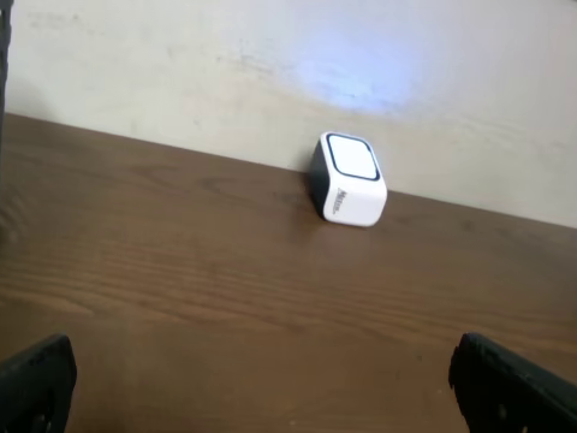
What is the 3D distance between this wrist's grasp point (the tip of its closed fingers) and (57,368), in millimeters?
46

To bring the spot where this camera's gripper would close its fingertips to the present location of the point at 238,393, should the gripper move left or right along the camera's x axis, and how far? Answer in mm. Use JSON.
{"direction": "left", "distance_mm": 28}

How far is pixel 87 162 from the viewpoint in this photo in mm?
459

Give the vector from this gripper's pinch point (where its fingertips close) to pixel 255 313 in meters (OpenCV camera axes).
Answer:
(-0.022, 0.052, 0.251)

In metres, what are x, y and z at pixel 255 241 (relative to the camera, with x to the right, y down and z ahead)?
(-0.038, 0.028, 0.441)

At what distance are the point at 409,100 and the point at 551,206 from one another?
0.397m

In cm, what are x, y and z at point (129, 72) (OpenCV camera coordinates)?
(-21.9, -19.7, 51.9)

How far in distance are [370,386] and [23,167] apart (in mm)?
415

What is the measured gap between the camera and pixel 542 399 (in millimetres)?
68

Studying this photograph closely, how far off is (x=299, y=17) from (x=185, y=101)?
0.638 ft

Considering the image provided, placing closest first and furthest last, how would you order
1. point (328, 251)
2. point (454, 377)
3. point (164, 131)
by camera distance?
point (454, 377), point (328, 251), point (164, 131)

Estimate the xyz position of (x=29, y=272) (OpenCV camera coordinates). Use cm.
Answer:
(-20.7, 4.5, 29.5)

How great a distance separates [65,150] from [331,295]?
36.4cm

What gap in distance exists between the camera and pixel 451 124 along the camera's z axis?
0.649 meters

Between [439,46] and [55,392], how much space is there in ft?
2.079

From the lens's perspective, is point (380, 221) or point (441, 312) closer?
point (441, 312)

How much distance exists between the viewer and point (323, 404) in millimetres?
290

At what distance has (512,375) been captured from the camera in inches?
2.94

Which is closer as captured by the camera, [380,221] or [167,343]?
[167,343]

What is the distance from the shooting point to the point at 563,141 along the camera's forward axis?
708 millimetres

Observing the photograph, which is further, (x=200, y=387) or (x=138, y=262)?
(x=138, y=262)

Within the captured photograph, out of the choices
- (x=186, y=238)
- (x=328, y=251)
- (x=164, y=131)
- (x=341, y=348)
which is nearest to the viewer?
(x=341, y=348)

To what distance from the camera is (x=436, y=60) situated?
1.935 feet

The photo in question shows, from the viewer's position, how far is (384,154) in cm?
65.6

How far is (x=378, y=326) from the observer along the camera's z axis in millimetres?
387

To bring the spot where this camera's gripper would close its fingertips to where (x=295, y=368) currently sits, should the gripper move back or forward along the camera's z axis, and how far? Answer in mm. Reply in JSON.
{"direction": "forward", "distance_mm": 214}

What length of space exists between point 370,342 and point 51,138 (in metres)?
0.451
